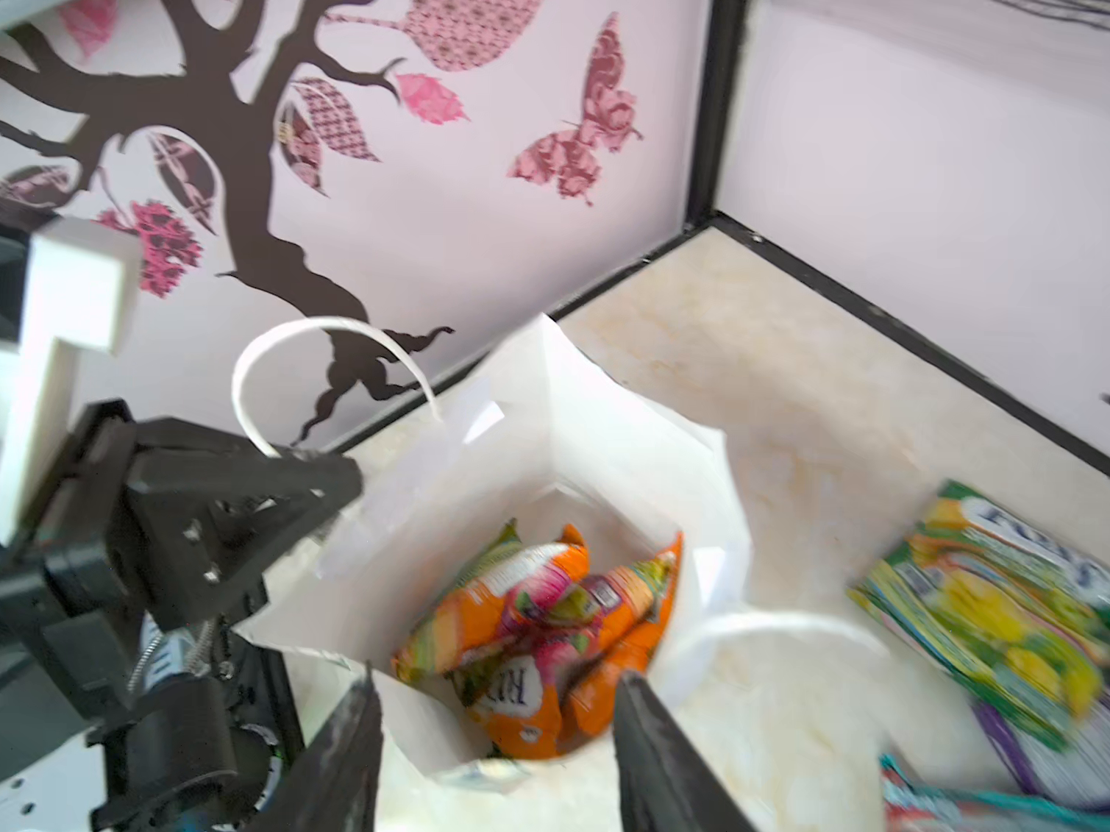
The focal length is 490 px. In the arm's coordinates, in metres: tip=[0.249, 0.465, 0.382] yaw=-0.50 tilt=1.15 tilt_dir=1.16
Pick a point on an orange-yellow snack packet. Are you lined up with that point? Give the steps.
Orange-yellow snack packet: pixel (462, 633)
Where the gripper would land if lowered straight down: (578, 802)
Error right in the picture ≈ -0.059 m
Error up in the picture ≈ 0.078 m
Picture right, in the arm's axes = (cos(yaw), sin(yaw)) = (cos(-0.50), sin(-0.50)) = (0.878, -0.479)
Picture up, in the arm's axes = (-sin(yaw), cos(yaw)) = (0.479, 0.878)
Move = error right × picture right + error up × picture up = -0.059 × (0.878, -0.479) + 0.078 × (0.479, 0.878) = (-0.014, 0.097) m
Target = tip + move = (0.249, 0.465) + (-0.014, 0.097) = (0.235, 0.562) m
Length of the move = √((-0.014)² + 0.097²) = 0.098 m
Lined up (within 0.02 m)? 0.098 ≥ 0.02, so no
